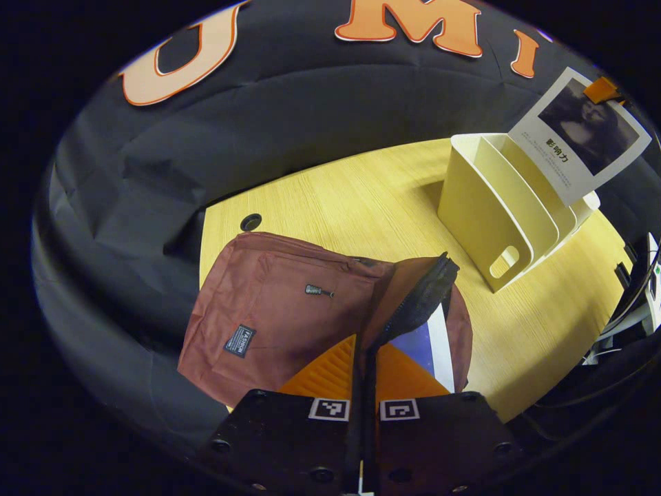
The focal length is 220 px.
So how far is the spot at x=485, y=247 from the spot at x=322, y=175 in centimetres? About 42.9 cm.
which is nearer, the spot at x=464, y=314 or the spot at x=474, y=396 The spot at x=474, y=396.
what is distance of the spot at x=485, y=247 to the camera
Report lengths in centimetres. About 28.9 cm.
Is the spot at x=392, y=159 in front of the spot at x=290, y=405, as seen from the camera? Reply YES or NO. NO.
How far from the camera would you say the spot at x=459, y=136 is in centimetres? About 27.1 cm.
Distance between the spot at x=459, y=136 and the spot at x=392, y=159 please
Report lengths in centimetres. About 28.0 cm.
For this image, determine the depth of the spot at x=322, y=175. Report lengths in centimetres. About 54.6 cm.
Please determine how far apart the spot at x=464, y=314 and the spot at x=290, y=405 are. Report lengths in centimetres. About 29.0 cm.
